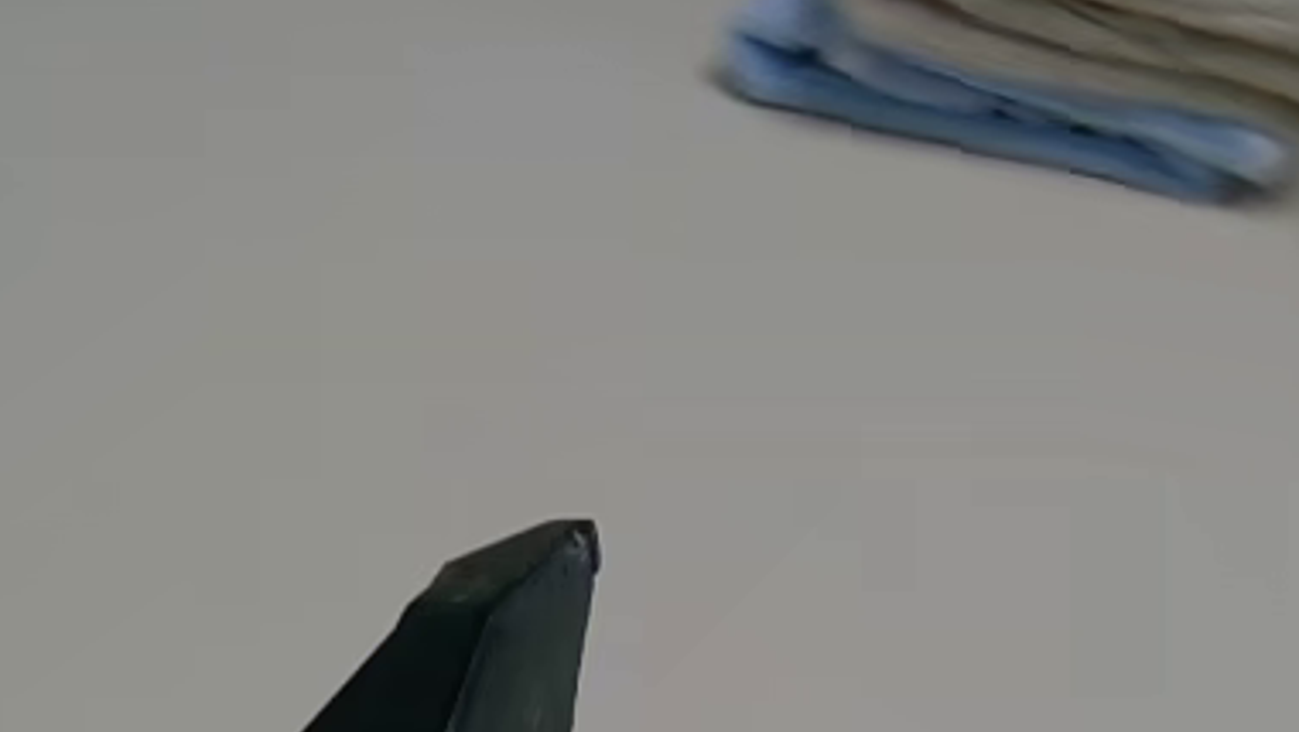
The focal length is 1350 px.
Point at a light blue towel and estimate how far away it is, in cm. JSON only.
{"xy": [794, 56], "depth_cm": 45.7}
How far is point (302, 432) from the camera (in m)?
0.29
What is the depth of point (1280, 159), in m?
0.44
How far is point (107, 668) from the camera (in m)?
0.23
